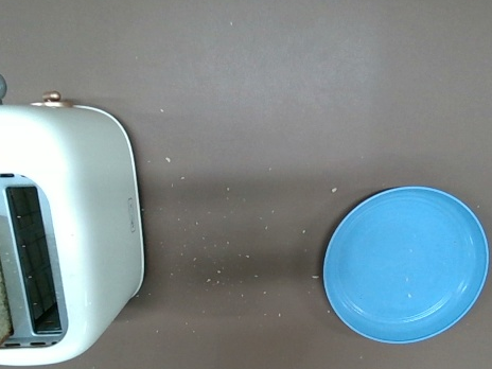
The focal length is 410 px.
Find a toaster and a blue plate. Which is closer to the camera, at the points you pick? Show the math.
Toaster: at (49, 164), depth: about 31.4 cm
Blue plate: at (407, 256), depth: about 50.3 cm
Compare the depths: 31.4 < 50.3
Answer: toaster
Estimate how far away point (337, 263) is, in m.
0.499
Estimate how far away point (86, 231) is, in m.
0.338
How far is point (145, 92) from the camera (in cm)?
45.5
